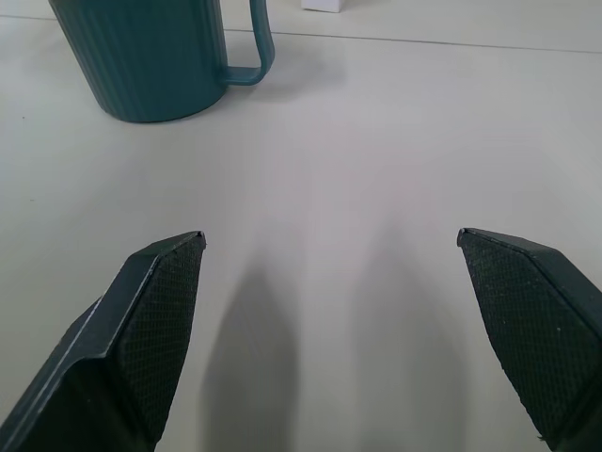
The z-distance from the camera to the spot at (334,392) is four inches.
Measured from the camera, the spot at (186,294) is three inches away.
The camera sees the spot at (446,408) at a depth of four inches.
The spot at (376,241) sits five inches from the camera.
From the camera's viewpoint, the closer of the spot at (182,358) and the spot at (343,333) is the spot at (182,358).
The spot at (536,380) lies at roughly three inches from the camera.
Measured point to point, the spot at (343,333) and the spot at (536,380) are two inches apart.
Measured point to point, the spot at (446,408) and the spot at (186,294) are three inches apart.
